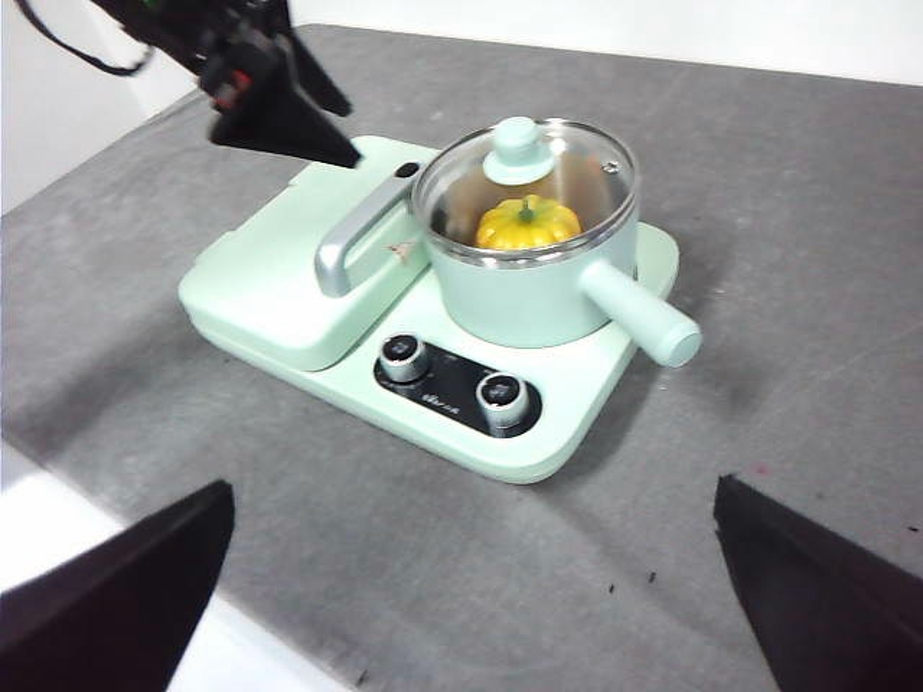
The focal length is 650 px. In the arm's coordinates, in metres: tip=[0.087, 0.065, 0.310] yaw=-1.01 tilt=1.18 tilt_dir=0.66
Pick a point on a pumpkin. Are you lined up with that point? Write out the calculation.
Pumpkin: at (530, 222)
Going straight down, the gripper lands: below the image
Gap right in the image ≈ 0.004 m
Gap up in the image ≈ 0.347 m
Image right, in the arm's axes = (cos(yaw), sin(yaw)) = (cos(-1.01), sin(-1.01)) = (0.532, -0.847)
Image up, in the arm's axes = (-sin(yaw), cos(yaw)) = (0.847, 0.532)
Move = gap right · image right + gap up · image up = 0.004 · (0.532, -0.847) + 0.347 · (0.847, 0.532) = (0.296, 0.181) m
Target = tip + move = (0.087, 0.065) + (0.296, 0.181) = (0.383, 0.246) m
Distance to move = √(0.296² + 0.181²) = 0.347 m
Lined up (within 0.02 m)? 0.347 ≥ 0.02, so no
